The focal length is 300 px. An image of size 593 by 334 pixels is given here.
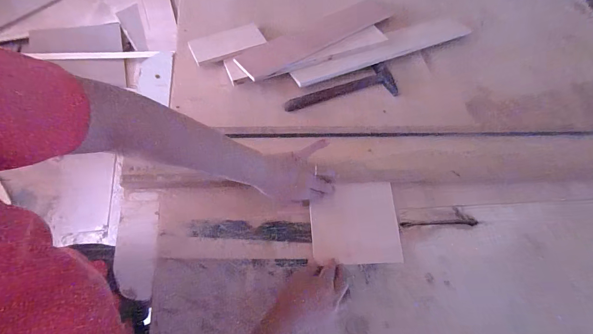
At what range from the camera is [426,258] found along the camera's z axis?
57.2 centimetres

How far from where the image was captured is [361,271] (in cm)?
55.3

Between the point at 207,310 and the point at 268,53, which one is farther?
the point at 268,53

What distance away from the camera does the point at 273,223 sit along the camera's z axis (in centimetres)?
57.7

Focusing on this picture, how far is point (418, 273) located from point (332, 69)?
0.461 m

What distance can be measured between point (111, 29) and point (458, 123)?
1.573 meters

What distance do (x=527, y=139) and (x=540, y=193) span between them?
0.123 m

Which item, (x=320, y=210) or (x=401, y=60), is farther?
(x=401, y=60)

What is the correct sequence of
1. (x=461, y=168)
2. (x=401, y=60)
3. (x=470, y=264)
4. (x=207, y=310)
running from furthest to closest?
(x=401, y=60), (x=461, y=168), (x=470, y=264), (x=207, y=310)

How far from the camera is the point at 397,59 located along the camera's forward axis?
2.324 ft

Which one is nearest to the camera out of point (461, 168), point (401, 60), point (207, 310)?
point (207, 310)

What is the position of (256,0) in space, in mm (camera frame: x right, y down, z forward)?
(-173, -730, 1300)

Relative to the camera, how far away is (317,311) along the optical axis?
0.514m

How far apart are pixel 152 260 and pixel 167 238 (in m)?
0.045

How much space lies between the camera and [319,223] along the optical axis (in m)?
0.585

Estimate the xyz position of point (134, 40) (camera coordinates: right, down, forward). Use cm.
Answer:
(-78.4, -61.3, 142.5)

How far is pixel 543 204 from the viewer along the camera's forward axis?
2.031ft

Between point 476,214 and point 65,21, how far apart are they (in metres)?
1.881

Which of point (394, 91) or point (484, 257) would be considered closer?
point (484, 257)

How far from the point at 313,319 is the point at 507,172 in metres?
0.504

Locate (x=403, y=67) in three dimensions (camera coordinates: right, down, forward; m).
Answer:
(0.251, -0.233, 0.704)

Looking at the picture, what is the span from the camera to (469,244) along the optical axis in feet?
1.926

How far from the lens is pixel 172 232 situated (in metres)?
0.555
